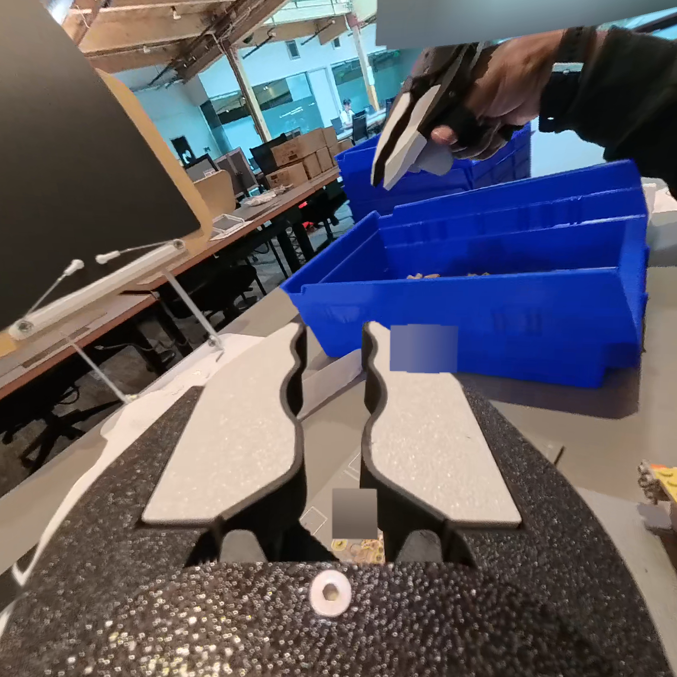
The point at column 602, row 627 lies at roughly 1.9 inches from the camera.
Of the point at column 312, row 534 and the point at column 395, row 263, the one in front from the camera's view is the point at column 312, row 534.
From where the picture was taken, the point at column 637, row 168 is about 12.8 inches away.
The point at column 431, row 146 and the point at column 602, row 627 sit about 14.6 inches from each other.
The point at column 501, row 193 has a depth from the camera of 15.4 inches.
